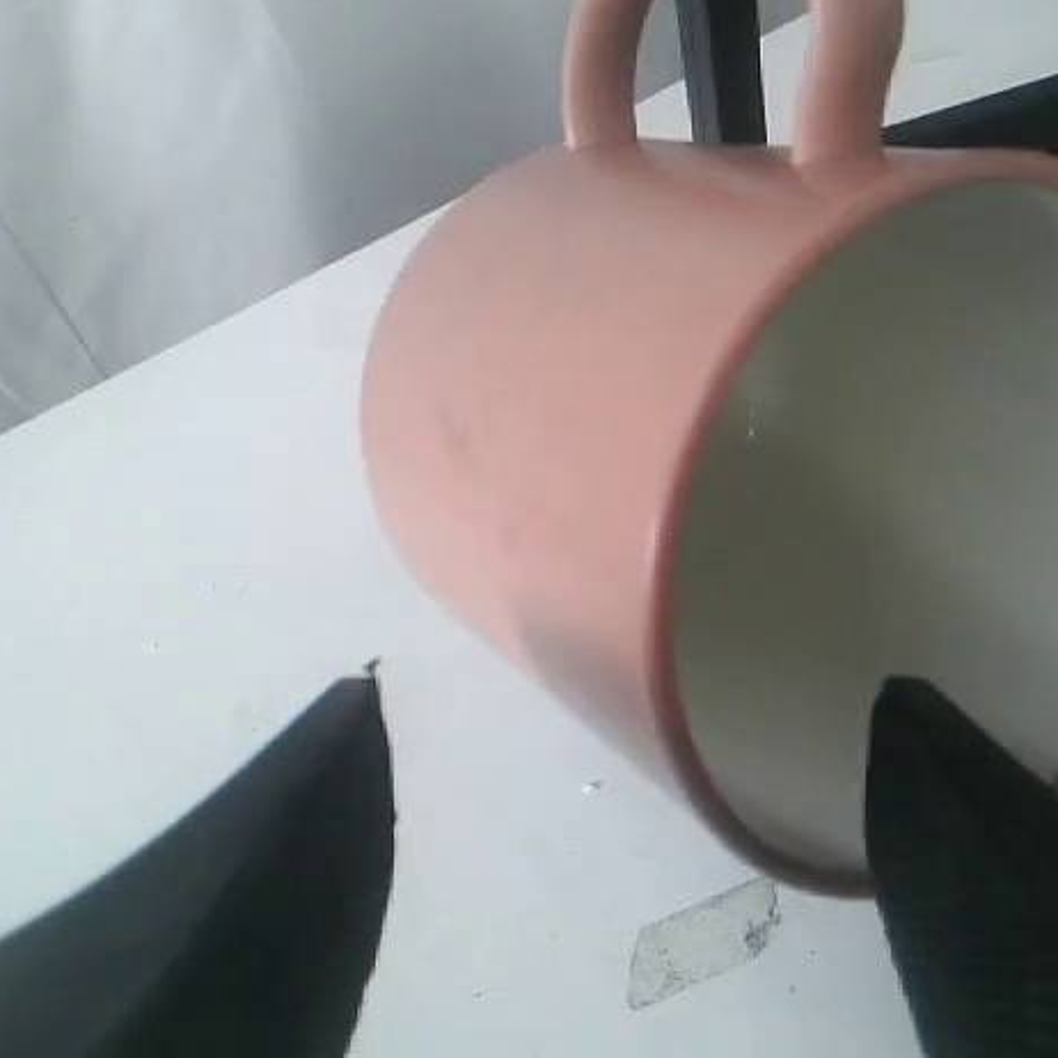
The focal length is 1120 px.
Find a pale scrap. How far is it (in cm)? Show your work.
Pixel: (701, 942)
Edges: (630, 974), (780, 906)
Size in pixels = sqrt((780 - 630)^2 + (974 - 906)^2) = 165 px
True size: about 4.8 cm
Depth = focal length * true size / size in pixels = 1120 * 4.8 / 165 = 32.6 cm
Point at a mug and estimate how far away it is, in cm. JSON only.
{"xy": [553, 443], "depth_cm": 11.6}
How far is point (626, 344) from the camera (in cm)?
11.2
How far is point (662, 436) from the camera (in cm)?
10.1
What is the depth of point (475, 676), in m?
0.41
